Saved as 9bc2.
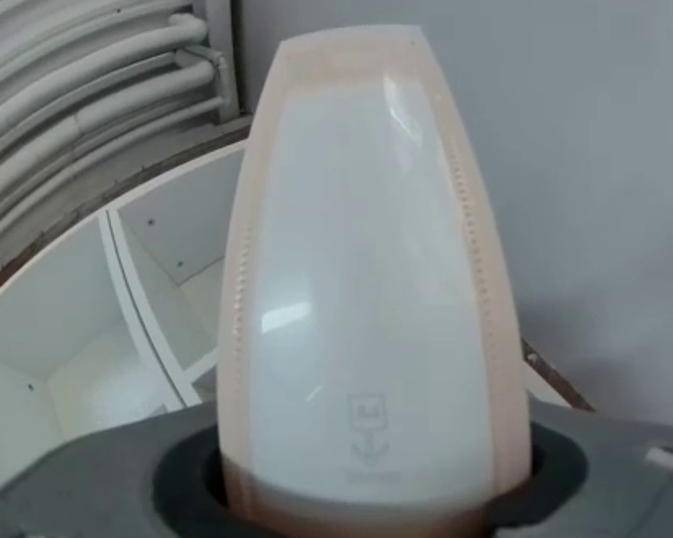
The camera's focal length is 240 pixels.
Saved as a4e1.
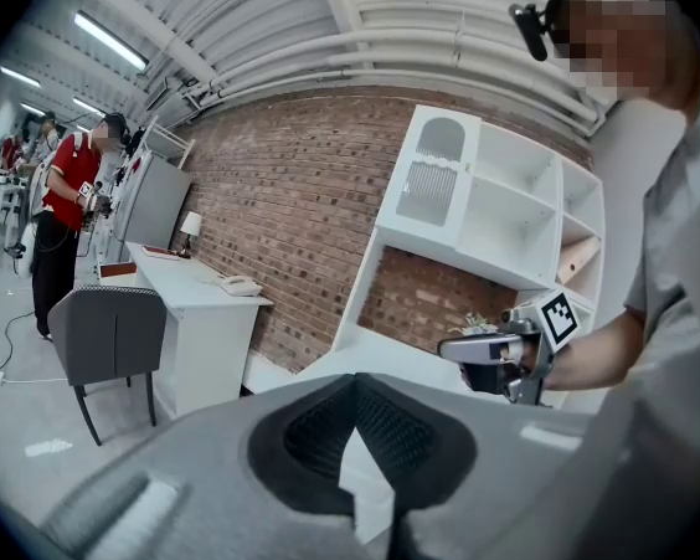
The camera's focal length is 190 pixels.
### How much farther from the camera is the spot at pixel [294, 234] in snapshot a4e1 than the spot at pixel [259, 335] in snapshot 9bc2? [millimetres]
1092 millimeters

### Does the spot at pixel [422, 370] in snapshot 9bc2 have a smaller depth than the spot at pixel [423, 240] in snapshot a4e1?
Yes

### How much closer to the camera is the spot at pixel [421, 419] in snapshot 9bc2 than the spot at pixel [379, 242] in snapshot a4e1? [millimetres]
733 millimeters

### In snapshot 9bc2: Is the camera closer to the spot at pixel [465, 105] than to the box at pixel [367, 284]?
No

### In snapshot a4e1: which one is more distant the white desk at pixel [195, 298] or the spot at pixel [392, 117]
The spot at pixel [392, 117]

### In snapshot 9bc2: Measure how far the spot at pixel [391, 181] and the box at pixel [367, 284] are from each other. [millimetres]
Approx. 38 millimeters

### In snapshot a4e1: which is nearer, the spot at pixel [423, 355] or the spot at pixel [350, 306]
The spot at pixel [350, 306]

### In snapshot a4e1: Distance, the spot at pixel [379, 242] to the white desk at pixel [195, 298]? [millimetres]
Approx. 871 millimeters

